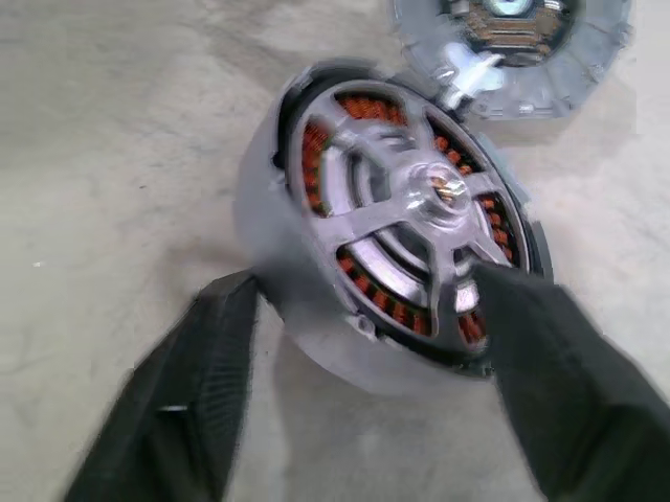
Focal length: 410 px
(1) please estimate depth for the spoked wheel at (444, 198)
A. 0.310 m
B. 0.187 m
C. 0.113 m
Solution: C
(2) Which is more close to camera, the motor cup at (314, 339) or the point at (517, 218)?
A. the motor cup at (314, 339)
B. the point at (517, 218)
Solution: A
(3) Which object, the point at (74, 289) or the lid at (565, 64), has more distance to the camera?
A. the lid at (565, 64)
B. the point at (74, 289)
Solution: A
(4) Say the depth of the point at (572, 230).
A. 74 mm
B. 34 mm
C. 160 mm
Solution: C
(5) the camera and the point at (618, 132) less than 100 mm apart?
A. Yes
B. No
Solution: B
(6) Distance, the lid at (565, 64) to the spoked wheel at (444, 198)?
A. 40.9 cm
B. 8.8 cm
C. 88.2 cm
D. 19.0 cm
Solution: B
